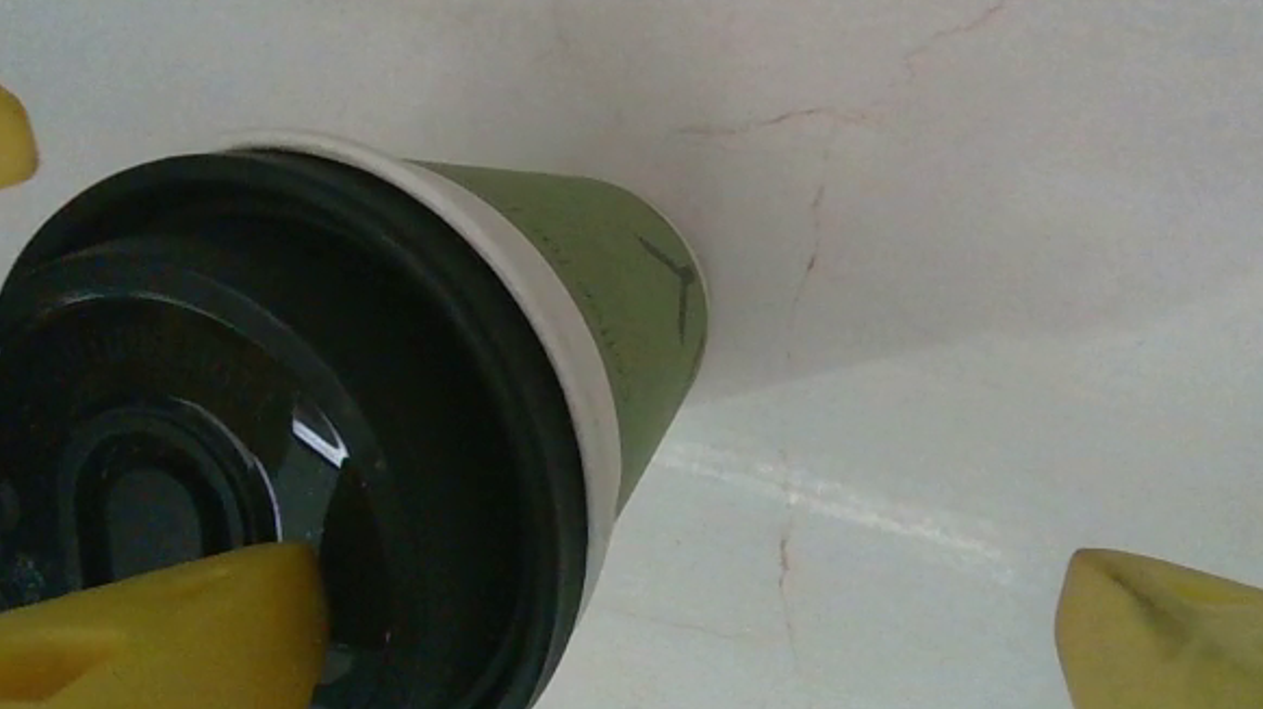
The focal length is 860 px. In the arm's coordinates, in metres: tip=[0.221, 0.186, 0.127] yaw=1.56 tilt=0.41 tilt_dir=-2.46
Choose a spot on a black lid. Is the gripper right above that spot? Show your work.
Black lid: at (248, 347)
Spot straight below the gripper: (820, 352)
Error right in the image ≈ -0.044 m
Error up in the image ≈ 0.027 m
Image right, in the arm's axes = (cos(yaw), sin(yaw)) = (cos(1.56), sin(1.56)) = (0.011, 1.000)
Image up, in the arm's axes = (-sin(yaw), cos(yaw)) = (-1.000, 0.011)
Move = error right × image right + error up × image up = -0.044 × (0.011, 1.000) + 0.027 × (-1.000, 0.011) = (-0.027, -0.044) m
Goal = tip + move = (0.221, 0.186) + (-0.027, -0.044) = (0.194, 0.142) m
Distance to move = √((-0.027)² + (-0.044)²) = 0.052 m
Lined up (within 0.02 m)? 0.052 ≥ 0.02, so no
